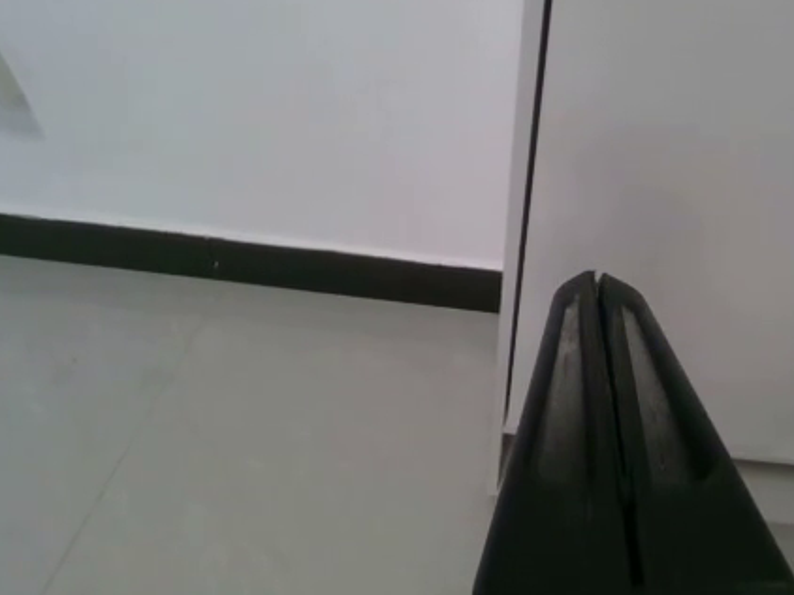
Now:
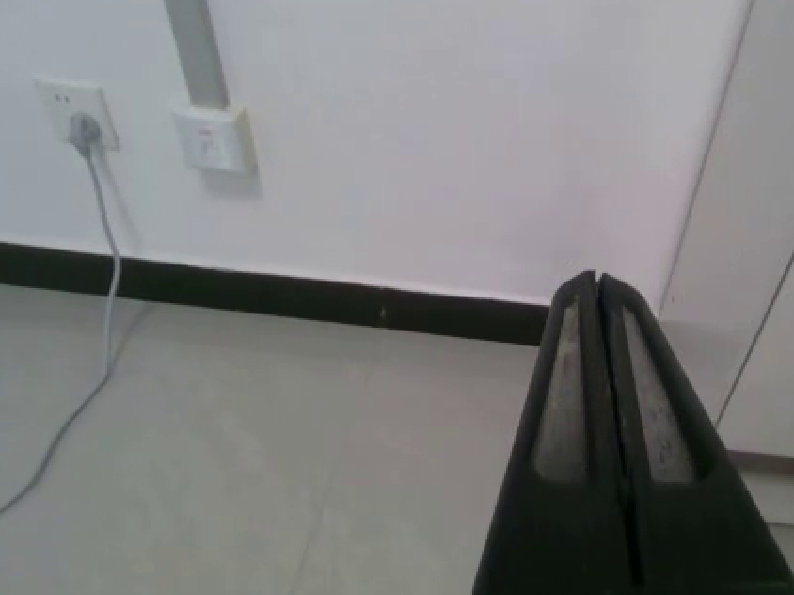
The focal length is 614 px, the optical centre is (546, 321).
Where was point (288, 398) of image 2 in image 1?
[88, 360]
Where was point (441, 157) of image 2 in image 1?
[222, 87]
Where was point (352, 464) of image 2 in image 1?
[142, 435]
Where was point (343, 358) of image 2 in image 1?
[160, 316]
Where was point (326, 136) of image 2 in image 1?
[85, 62]
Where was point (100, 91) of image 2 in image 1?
out of view
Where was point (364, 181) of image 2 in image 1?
[145, 116]
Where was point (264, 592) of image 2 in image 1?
[7, 578]
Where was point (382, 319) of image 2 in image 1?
[209, 272]
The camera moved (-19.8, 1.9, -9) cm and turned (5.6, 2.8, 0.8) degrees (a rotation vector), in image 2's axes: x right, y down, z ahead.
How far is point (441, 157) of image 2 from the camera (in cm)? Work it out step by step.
In image 1: (222, 87)
Lens distortion: small
With the camera's turn undone = (222, 87) rotated by (-5.6, -2.8, -0.8) degrees = (191, 153)
Shift in x = 191 - 441 = -250 px
Pixels from centre = 191 - 546 = -355 px
Depth = (focal length * move right - pixels from centre * move ahead) / shift = (614 * (-19.8) - (-355) * (-9)) / (-250) = (-12157.2 - 3195) / (-250) = -15352.2 / (-250) = 61.4 cm
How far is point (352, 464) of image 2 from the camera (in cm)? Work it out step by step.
In image 1: (142, 435)
Lens distortion: small
With the camera's turn undone = (142, 435) rotated by (-5.6, -2.8, -0.8) degrees = (89, 510)
Shift in x = 89 - 352 = -263 px
Pixels from centre = 89 - 546 = -457 px
Depth = (focal length * move right - pixels from centre * move ahead) / shift = (614 * (-19.8) - (-457) * (-9)) / (-263) = (-12157.2 - 4113) / (-263) = -16270.2 / (-263) = 61.9 cm
